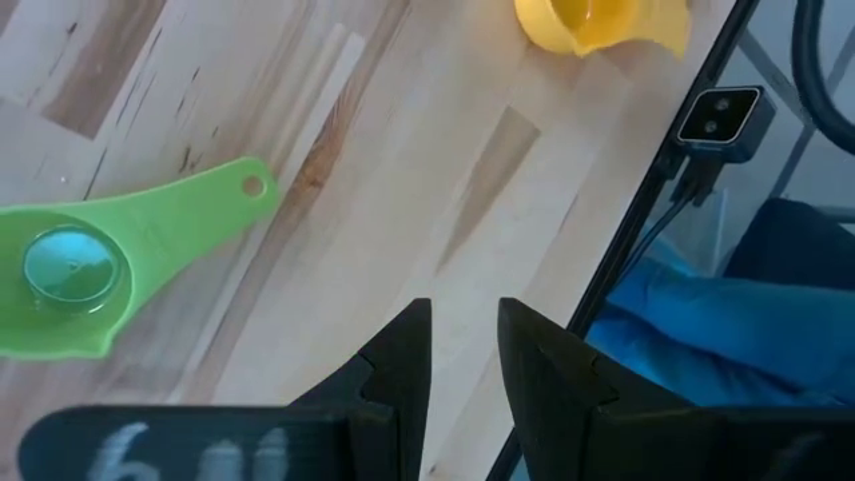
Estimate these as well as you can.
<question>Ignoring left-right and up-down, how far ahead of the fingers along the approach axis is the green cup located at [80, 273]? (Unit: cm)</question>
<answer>9.1</answer>
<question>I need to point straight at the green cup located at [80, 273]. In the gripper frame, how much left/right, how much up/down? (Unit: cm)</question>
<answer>left by 17.8 / down by 2.7</answer>
